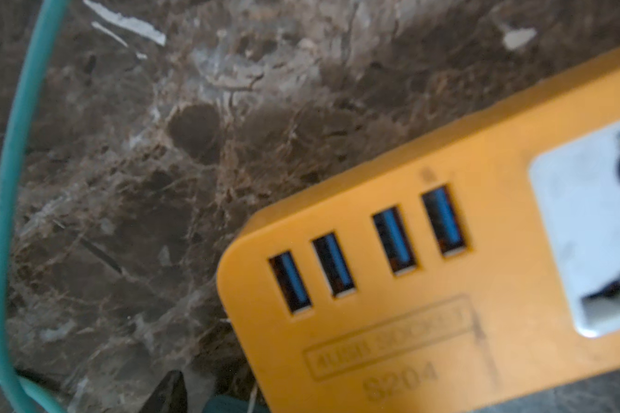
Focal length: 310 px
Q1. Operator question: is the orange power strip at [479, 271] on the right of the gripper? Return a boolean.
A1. true

